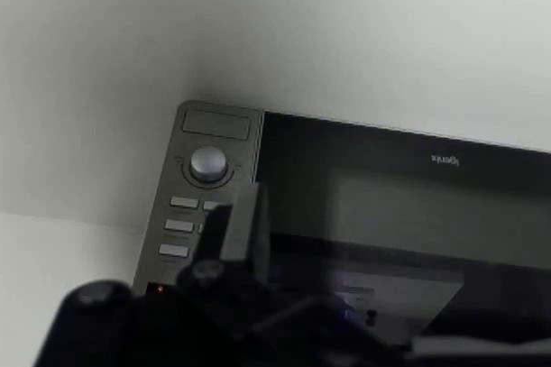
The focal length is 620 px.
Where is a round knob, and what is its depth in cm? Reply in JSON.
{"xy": [209, 162], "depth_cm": 52.2}
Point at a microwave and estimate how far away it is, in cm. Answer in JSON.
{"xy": [438, 228], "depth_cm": 53.6}
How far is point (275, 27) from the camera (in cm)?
51.4
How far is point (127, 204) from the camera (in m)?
0.752
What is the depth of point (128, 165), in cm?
68.8
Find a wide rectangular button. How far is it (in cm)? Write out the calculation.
Location: (206, 122)
Edges: (184, 119), (248, 129)
Size in the image = sqrt((248 - 184)^2 + (129 - 119)^2) = 65 px
Physical size: about 5.9 cm
Distance from the camera = focal length * physical size / size in the image = 620 * 5.9 / 65 = 56.3 cm
